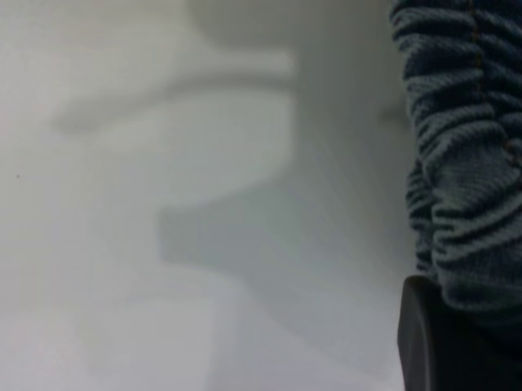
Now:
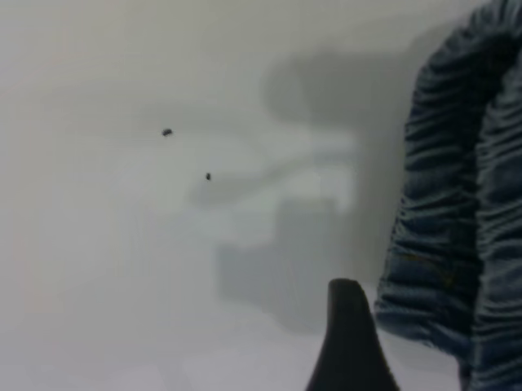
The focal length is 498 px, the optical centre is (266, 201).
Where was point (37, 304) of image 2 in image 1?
out of view
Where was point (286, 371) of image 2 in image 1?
out of view
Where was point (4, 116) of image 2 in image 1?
out of view
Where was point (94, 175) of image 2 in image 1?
out of view
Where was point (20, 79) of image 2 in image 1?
out of view
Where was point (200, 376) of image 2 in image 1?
out of view
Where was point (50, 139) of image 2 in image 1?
out of view
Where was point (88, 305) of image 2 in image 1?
out of view
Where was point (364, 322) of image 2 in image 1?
on the gripper
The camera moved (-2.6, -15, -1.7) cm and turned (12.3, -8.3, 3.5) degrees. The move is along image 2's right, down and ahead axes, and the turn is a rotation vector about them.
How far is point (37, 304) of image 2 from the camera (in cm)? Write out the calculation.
Match in image 1: out of view, so can't triangulate
Depth ≈ 20.3 cm
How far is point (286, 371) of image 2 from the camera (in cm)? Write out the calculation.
Match in image 1: out of view, so can't triangulate
Depth ≈ 19.2 cm
